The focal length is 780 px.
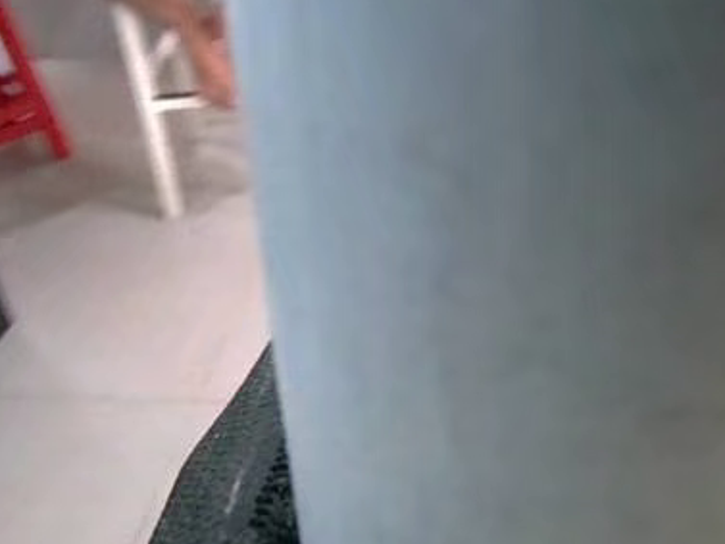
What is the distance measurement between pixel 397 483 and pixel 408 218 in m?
0.022

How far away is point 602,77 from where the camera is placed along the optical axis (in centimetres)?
4.1

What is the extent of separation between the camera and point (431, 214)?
49 mm

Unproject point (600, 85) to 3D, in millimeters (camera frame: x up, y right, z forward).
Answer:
(10, 13, 42)

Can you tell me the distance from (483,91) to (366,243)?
14 mm

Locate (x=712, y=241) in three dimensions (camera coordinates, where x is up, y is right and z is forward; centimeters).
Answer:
(0.2, 2.1, 4.5)

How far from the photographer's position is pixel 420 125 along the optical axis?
0.046 meters

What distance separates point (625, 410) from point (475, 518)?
0.015 m

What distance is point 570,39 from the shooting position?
0.134ft

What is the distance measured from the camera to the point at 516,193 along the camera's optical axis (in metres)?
0.046

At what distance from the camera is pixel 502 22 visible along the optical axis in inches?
1.63

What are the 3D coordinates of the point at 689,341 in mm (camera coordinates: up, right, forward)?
(-4, 21, 48)

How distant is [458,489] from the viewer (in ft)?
0.191

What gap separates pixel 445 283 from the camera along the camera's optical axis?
51mm

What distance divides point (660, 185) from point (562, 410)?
0.67 inches

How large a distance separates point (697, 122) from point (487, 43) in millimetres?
13

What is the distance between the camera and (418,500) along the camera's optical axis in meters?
0.060

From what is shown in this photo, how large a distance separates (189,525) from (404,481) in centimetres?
1.9
